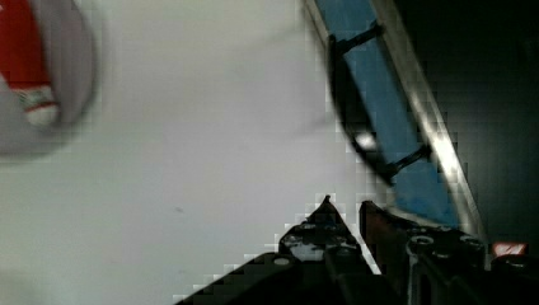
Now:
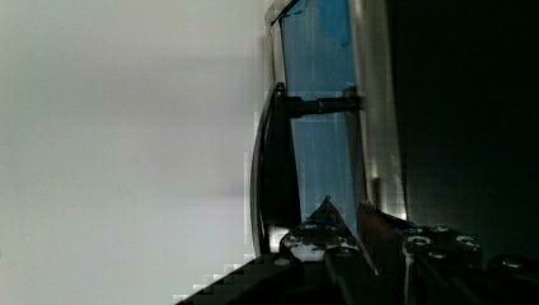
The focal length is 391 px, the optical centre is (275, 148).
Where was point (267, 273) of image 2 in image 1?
on the gripper
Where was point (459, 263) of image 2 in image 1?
on the gripper
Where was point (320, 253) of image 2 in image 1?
on the gripper
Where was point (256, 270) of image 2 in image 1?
on the gripper
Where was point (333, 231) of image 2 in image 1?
on the gripper
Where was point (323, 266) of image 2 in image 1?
on the gripper
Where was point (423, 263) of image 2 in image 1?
on the gripper
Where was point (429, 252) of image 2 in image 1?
on the gripper
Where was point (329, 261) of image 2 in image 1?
on the gripper
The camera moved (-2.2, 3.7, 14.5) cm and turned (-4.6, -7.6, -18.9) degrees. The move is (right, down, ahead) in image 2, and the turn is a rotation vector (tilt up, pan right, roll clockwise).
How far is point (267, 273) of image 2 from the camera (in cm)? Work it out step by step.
In image 1: it moves with the camera, so can't triangulate
Estimated depth ≈ 10.0 cm
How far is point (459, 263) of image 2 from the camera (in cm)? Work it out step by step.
In image 1: it moves with the camera, so can't triangulate
Estimated depth ≈ 10.9 cm
